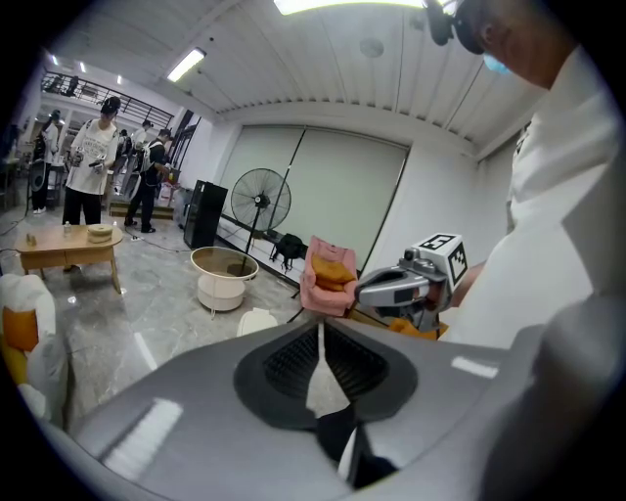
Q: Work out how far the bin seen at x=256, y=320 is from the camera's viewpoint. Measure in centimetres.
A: It's about 78.4 cm away.
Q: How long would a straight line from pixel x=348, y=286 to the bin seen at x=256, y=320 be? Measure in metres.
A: 1.061 m or so.
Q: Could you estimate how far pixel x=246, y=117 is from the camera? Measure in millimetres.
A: It's roughly 2431 mm from the lens.
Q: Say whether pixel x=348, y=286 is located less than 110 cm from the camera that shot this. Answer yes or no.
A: no
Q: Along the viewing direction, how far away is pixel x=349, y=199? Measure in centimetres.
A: Around 206.9 cm.
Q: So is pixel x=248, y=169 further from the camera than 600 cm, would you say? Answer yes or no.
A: no
